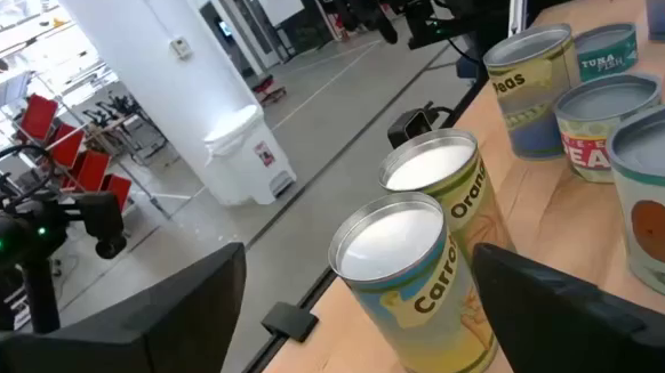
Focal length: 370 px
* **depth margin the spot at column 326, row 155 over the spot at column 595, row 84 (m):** 2.5
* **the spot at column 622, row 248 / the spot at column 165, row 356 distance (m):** 0.3
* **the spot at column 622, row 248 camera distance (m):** 0.2
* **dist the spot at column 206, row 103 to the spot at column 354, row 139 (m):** 1.1
